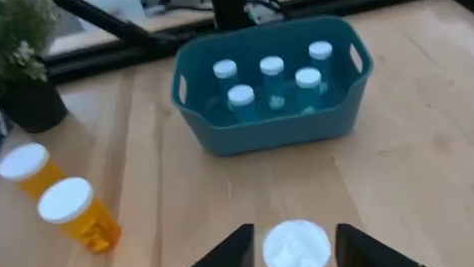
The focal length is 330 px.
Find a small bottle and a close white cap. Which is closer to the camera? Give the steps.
Small bottle: pixel (272, 63), depth ≈ 36.5 cm
Close white cap: pixel (65, 198), depth ≈ 27.4 cm
Depths: 27.4 < 36.5
Closer: close white cap
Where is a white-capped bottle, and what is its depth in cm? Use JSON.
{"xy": [320, 48], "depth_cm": 37.2}
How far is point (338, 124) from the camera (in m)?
0.344
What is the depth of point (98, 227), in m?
0.295
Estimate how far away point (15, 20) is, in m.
0.349
